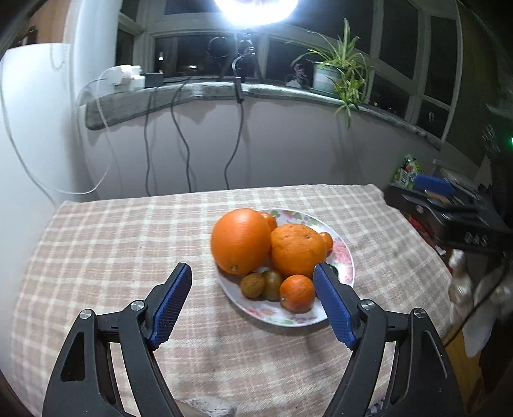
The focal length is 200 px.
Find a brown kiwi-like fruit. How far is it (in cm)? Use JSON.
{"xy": [253, 285], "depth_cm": 18.8}
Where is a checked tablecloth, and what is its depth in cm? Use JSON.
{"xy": [112, 241], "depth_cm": 25.3}
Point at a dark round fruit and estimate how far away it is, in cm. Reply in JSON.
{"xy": [273, 283], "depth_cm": 20.0}
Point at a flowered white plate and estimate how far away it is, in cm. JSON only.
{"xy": [345, 260], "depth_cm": 23.8}
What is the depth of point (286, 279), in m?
0.20
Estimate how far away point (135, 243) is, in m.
0.26
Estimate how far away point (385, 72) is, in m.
1.03
